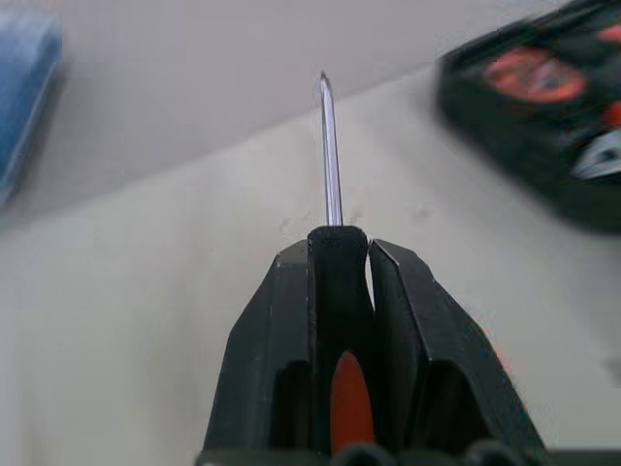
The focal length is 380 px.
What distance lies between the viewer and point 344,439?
0.071 metres

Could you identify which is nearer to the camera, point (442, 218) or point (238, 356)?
point (238, 356)

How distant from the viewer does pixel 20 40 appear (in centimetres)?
20.0

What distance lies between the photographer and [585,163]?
159 mm

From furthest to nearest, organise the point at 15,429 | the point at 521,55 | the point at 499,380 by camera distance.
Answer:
the point at 521,55 > the point at 15,429 > the point at 499,380

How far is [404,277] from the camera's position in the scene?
0.076 m

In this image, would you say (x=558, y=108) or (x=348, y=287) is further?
(x=558, y=108)

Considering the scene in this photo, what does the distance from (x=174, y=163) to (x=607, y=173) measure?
19.3cm

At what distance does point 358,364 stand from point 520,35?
0.684 ft

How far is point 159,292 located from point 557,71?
0.688 ft

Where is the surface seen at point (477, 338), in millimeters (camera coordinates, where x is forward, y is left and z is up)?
(64, -29, -17)

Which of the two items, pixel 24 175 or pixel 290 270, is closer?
pixel 290 270

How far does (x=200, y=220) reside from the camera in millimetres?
167

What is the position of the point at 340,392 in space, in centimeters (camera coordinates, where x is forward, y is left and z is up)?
(7.6, -0.6, -3.1)

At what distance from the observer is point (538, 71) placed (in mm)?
189

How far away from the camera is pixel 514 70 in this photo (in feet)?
0.625

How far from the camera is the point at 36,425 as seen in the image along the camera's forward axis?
0.121m

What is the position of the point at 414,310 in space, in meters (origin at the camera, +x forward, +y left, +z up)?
(0.067, -0.019, -0.013)

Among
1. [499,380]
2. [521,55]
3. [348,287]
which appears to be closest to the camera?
[499,380]

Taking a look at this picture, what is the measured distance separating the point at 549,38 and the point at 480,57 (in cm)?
4.4

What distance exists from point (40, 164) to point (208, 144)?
0.282ft

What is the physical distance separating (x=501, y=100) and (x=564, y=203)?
5.6 centimetres

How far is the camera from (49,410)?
0.406 feet
